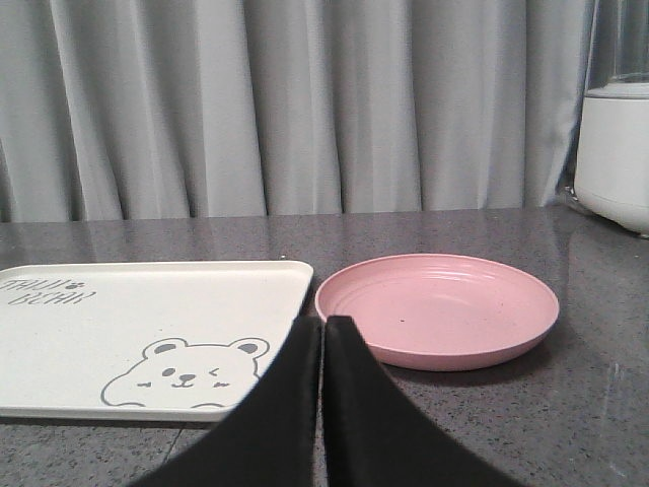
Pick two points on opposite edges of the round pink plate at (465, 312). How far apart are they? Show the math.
Actual size ≈ 18.8 cm
Edge pixels: (318, 312), (558, 312)
Size in pixels = 558 - 318 = 240 px
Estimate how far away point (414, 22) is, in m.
0.740
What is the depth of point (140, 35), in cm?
76.0
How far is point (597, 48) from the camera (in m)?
0.687
